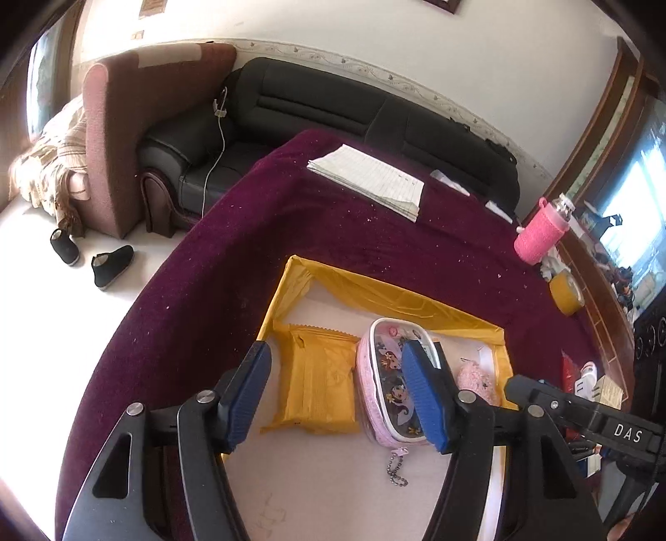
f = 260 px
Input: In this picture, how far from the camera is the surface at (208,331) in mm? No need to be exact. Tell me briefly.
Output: Estimated at 161 mm.
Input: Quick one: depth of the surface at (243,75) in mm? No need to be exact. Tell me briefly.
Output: Estimated at 952 mm.
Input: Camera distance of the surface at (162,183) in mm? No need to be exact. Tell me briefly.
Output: The surface at (162,183) sits about 844 mm away.
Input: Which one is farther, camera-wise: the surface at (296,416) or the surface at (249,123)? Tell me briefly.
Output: The surface at (249,123) is further.
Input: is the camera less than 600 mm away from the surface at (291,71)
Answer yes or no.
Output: no
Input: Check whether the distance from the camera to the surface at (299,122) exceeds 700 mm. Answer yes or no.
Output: yes
